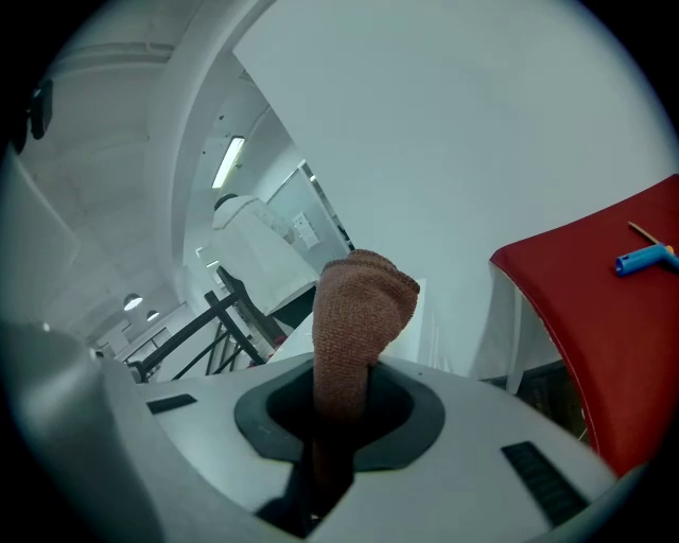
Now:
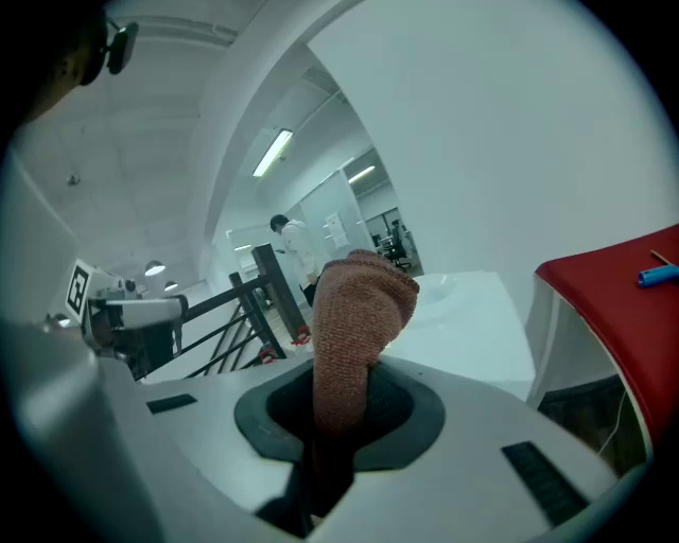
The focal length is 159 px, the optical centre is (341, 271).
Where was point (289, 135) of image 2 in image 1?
[241, 141]
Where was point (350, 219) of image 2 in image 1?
[317, 216]
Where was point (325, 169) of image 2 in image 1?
[284, 169]
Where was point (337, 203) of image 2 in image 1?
[302, 202]
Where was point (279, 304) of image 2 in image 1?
[254, 320]
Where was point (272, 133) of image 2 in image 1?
[224, 141]
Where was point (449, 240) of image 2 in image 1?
[384, 241]
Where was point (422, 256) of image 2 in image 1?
hidden
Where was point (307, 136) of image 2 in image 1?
[260, 139]
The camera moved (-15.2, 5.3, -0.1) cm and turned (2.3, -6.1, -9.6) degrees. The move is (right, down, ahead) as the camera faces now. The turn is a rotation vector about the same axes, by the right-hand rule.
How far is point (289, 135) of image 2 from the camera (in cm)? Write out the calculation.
In image 1: (241, 141)
Lens distortion: too large to triangulate
Depth ≈ 189.7 cm
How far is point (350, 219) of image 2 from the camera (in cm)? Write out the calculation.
In image 1: (317, 216)
Lens distortion: small
Corrected for the turn = (317, 216) rotated by (-2.3, 6.1, 9.6) degrees = (343, 222)
Parallax in x = 343 − 350 = -7 px, too small to triangulate
Depth ≈ 280.2 cm
